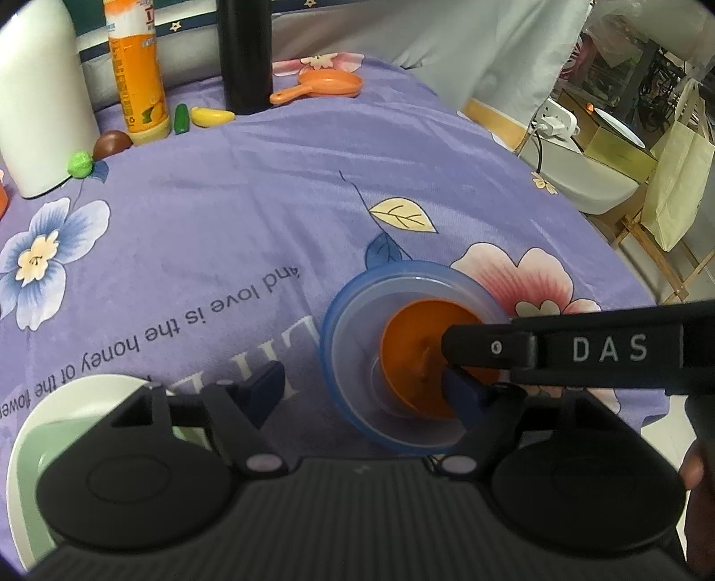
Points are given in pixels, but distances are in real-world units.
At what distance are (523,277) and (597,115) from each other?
1.900 feet

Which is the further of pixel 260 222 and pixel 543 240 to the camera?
pixel 543 240

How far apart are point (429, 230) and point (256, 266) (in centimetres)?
13.6

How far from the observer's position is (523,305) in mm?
229

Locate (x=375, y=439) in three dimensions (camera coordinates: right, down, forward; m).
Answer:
(0.007, 0.068, 0.137)

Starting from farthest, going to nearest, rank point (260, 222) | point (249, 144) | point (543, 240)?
1. point (249, 144)
2. point (543, 240)
3. point (260, 222)

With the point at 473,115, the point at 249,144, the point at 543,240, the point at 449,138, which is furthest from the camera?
the point at 473,115

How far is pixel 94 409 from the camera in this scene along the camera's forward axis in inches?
5.36

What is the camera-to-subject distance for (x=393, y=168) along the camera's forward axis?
0.31 metres

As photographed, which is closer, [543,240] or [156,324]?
[156,324]

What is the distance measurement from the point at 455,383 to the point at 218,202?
0.778 ft

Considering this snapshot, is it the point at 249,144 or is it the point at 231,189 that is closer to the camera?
the point at 231,189

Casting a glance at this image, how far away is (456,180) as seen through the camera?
0.31 m

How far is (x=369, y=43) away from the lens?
44.9 centimetres

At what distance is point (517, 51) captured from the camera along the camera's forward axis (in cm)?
43.1

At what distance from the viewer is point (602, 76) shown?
690mm

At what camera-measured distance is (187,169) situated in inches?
11.10

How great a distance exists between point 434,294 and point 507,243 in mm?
138

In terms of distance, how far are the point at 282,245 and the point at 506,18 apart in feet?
1.88

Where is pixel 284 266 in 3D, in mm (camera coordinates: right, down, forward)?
(-53, -14, 227)

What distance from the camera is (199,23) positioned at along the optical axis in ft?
0.97

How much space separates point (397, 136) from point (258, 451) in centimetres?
35.8

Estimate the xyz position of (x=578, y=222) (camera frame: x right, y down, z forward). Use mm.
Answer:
(248, -72, 313)
